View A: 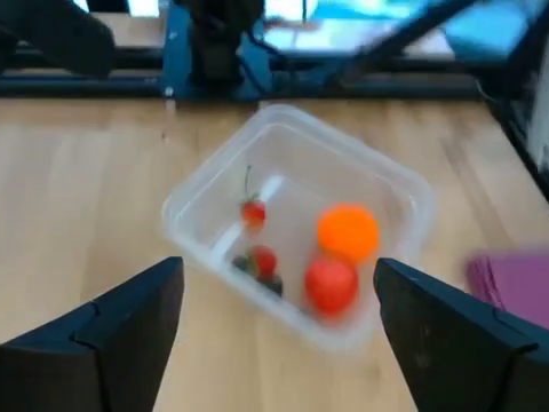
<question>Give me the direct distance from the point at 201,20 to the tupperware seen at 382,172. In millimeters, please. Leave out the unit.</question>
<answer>229</answer>
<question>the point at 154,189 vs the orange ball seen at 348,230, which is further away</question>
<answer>point at 154,189</answer>
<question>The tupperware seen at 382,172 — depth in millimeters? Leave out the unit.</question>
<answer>315</answer>
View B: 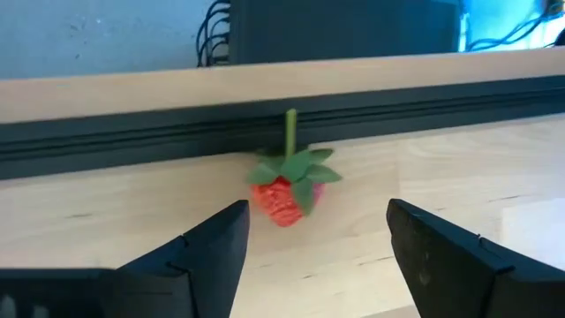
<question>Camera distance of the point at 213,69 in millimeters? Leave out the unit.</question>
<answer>133</answer>
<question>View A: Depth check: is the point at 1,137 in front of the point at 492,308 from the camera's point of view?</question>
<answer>No.</answer>
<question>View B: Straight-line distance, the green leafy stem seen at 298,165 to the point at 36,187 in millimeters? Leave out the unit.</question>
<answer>109</answer>
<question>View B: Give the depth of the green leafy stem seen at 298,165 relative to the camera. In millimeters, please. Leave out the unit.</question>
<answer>119</answer>
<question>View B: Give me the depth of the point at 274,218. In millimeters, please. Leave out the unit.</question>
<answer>126</answer>
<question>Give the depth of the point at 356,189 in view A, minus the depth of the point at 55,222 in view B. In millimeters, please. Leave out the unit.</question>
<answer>232</answer>
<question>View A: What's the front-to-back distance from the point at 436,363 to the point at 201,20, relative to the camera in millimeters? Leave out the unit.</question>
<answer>283</answer>
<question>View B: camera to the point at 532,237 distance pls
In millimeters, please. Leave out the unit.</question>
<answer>185</answer>
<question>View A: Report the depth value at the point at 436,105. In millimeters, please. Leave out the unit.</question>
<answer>467</answer>
